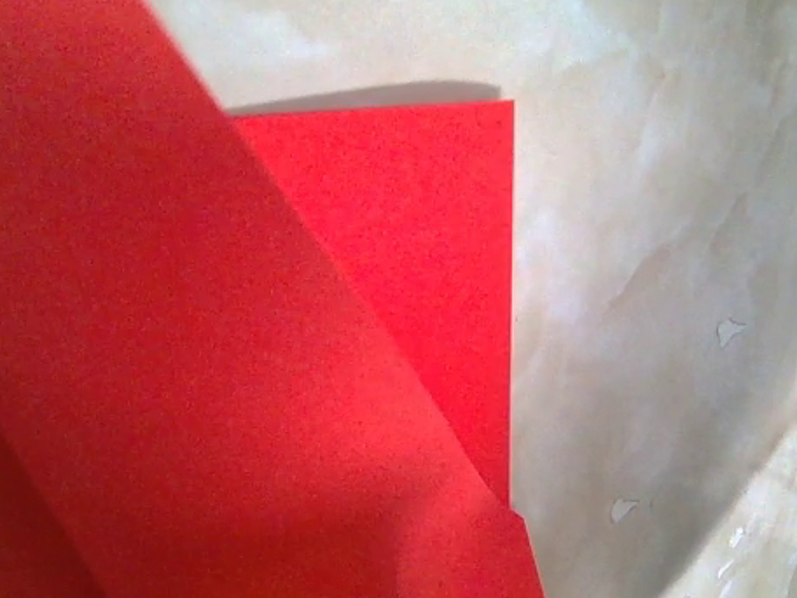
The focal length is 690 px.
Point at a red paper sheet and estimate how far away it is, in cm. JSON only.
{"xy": [254, 474], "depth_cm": 7.1}
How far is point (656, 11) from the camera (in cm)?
10.8
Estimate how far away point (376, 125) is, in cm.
7.3
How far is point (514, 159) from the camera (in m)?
0.092
